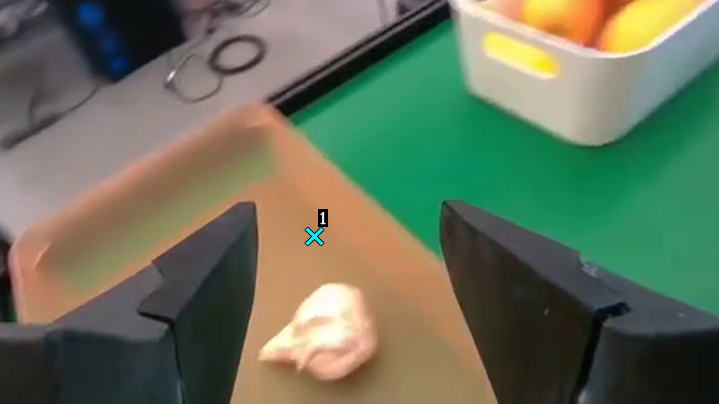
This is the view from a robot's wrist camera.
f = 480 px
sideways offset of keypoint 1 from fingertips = left: 0.3 centimetres
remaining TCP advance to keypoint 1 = 18.7 centimetres
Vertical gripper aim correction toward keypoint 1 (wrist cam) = down
